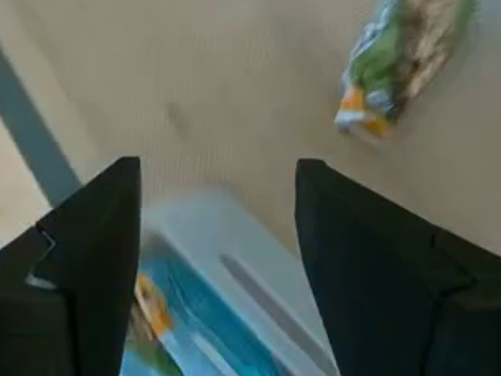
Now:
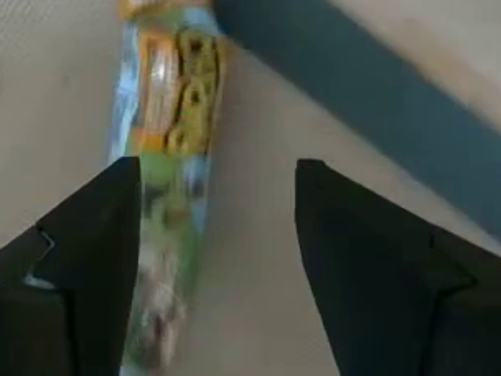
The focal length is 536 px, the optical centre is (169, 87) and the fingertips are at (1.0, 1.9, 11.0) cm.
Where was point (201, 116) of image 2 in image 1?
out of view
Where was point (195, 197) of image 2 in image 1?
out of view
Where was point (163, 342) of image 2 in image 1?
[416, 78]
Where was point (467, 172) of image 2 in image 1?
out of view
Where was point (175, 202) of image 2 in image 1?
out of view
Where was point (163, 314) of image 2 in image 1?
[423, 59]
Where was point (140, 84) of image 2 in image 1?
out of view
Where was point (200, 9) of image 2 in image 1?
out of view
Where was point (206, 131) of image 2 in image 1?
out of view
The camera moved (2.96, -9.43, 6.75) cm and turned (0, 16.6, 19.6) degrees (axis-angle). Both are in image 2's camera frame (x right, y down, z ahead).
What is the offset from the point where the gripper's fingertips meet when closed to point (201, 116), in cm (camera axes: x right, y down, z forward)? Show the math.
In image 1: out of view, so can't triangulate
Estimated depth: about 13.6 cm
Right of the camera = (x - centre x) * depth / focal length = (201 - 169) * 13.6 / 536 = 0.8 cm
Down from the camera = (y - centre y) * depth / focal length = (116 - 87) * 13.6 / 536 = 0.7 cm
From the fingertips = (right, down, depth) - fingertips = (0.8, 0.7, 13.6) - (1.0, 1.9, 11.0) = (-0.2, -1.2, 2.6) cm
Would the fingertips close on that exact spot? no
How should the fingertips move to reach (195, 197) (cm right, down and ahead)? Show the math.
In image 1: out of view, so can't triangulate
Estimated depth: about 14.0 cm
Right of the camera = (x - centre x) * depth / focal length = (195 - 169) * 14.0 / 536 = 0.7 cm
Down from the camera = (y - centre y) * depth / focal length = (197 - 87) * 14.0 / 536 = 2.9 cm
From the fingertips = (right, down, depth) - fingertips = (0.7, 2.9, 14.0) - (1.0, 1.9, 11.0) = (-0.3, 1.0, 3.0) cm
Would the fingertips close on that exact spot? no
